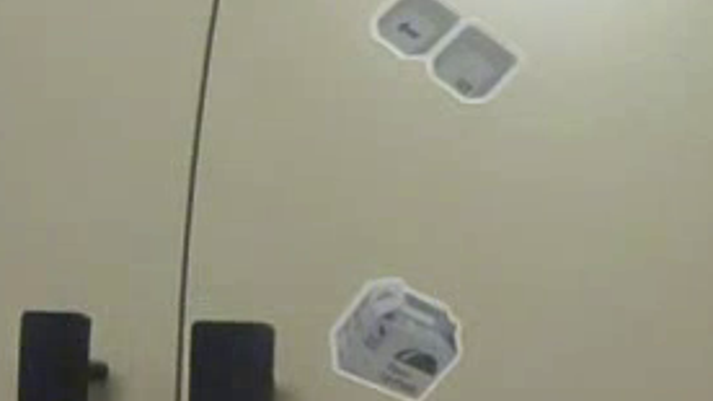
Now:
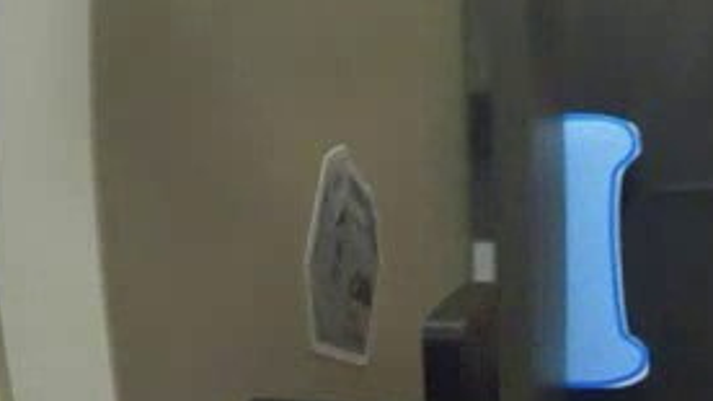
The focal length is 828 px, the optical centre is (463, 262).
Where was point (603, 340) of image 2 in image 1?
out of view
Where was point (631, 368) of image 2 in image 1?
out of view
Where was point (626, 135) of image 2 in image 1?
out of view
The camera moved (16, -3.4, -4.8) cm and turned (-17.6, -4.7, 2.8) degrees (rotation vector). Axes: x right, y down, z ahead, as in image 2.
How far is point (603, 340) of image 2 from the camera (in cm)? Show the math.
In image 1: out of view, so can't triangulate
Depth ≈ 88.5 cm
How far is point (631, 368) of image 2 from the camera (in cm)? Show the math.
In image 1: out of view, so can't triangulate
Depth ≈ 88.9 cm
